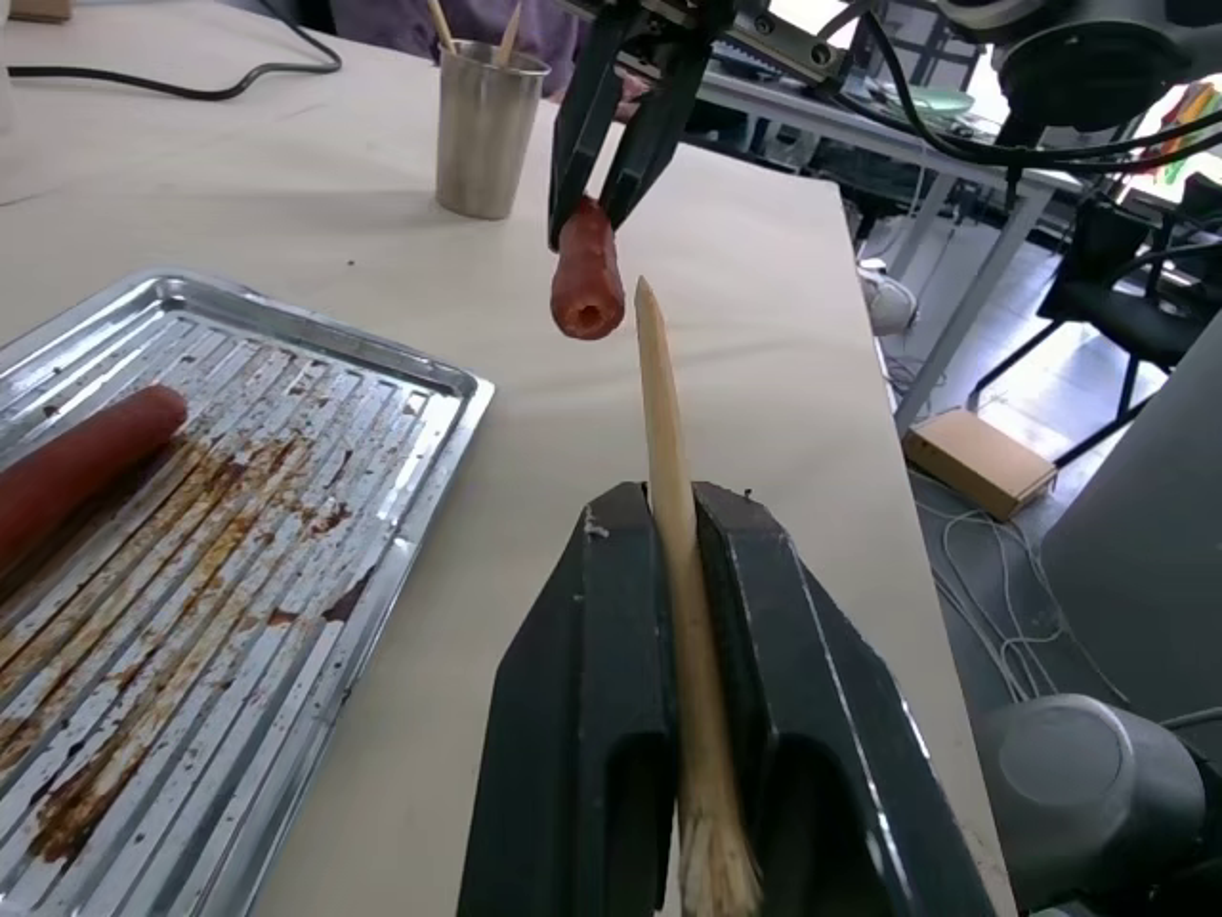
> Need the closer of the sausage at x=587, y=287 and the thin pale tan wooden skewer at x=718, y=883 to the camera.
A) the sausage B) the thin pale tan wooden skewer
B) the thin pale tan wooden skewer
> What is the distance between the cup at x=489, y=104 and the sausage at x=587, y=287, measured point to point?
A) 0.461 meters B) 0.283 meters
B) 0.283 meters
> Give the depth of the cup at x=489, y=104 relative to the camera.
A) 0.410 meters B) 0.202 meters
A) 0.410 meters
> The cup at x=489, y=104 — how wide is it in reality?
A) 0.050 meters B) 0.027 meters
A) 0.050 meters
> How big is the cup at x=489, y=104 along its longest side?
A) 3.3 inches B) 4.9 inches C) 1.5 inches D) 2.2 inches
A) 3.3 inches
